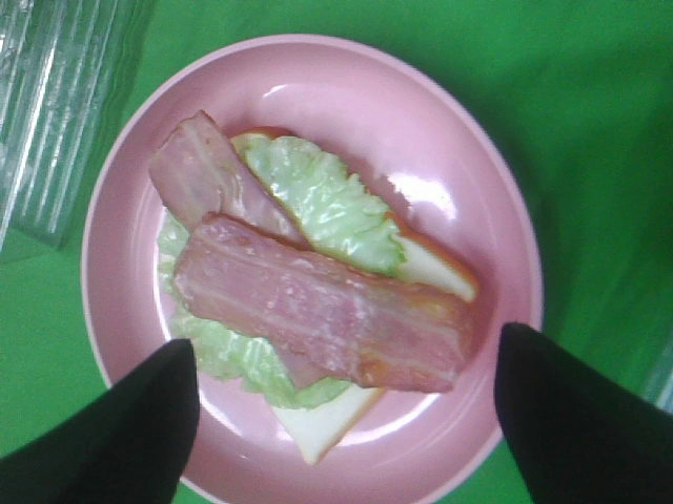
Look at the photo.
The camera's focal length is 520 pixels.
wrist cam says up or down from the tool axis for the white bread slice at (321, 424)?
down
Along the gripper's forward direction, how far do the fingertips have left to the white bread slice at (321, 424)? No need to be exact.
3 in
